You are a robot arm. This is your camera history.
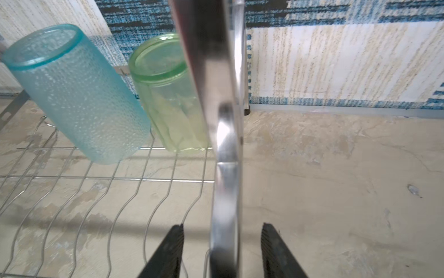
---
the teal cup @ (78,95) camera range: 16.0 cm
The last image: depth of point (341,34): 23.2 cm
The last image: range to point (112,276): 20.9 cm
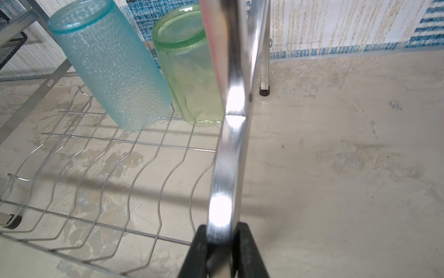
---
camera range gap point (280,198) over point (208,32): 15.3 cm
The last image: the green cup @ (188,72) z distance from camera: 17.2 cm
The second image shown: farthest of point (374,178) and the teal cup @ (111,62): point (374,178)
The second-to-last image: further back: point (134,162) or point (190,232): point (134,162)
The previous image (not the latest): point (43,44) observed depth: 14.7 cm
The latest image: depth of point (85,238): 23.6 cm
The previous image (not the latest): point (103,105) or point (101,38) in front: point (103,105)
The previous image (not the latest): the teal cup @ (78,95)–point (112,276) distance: 17.5 cm
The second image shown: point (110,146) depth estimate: 30.2 cm
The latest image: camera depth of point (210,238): 7.6 cm
